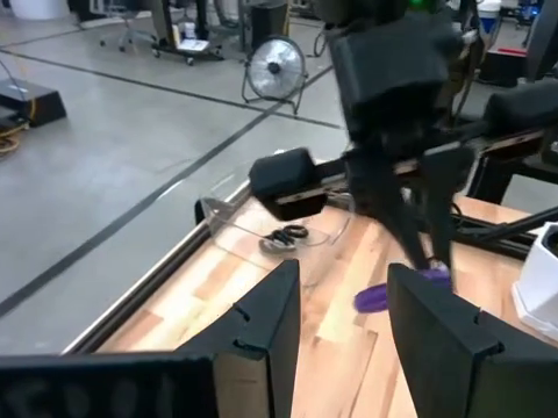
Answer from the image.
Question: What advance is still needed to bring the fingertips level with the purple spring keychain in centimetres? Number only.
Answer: 8.1

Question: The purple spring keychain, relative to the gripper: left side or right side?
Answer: right

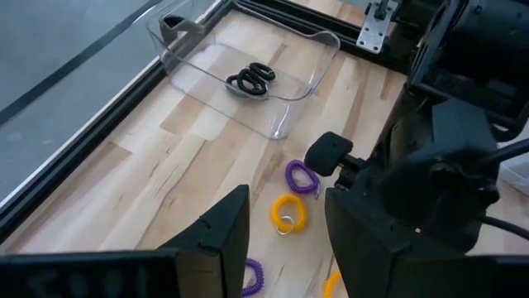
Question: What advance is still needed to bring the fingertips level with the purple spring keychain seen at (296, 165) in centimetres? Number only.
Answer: 27.9

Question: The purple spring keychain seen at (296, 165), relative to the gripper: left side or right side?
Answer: right

